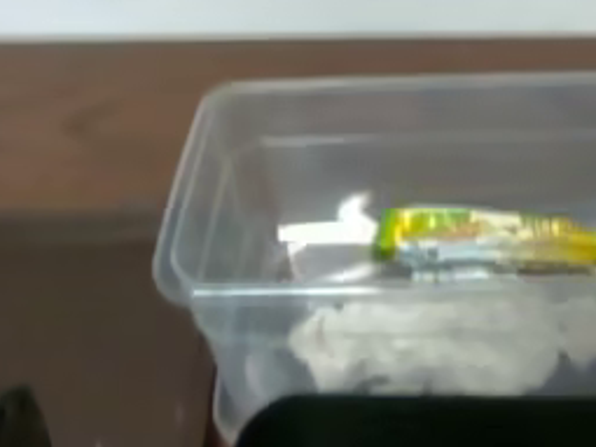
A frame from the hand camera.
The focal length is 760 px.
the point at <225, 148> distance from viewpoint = 37.2 centimetres
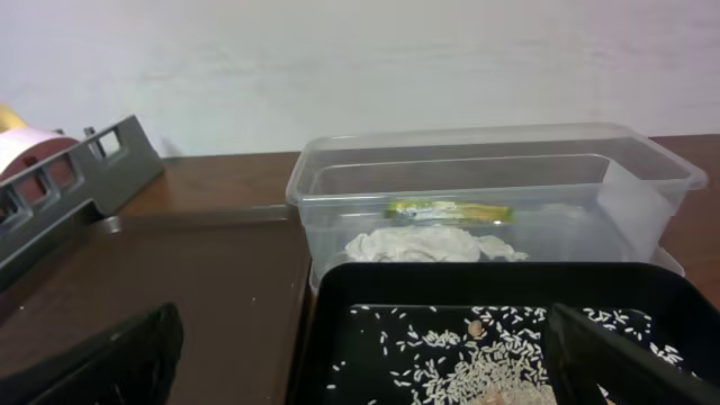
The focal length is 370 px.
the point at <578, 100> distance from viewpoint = 56.0 centimetres
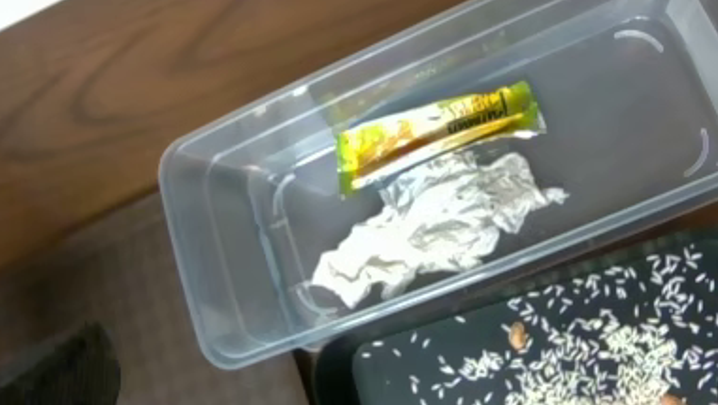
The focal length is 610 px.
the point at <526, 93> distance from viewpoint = 37.4 centimetres
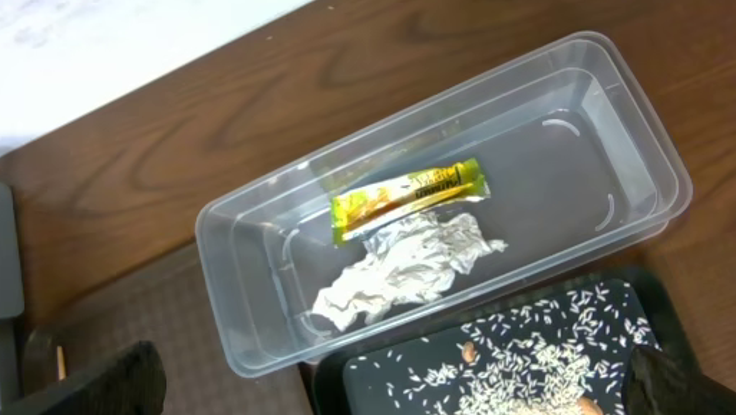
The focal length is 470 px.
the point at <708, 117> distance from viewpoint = 35.5 centimetres
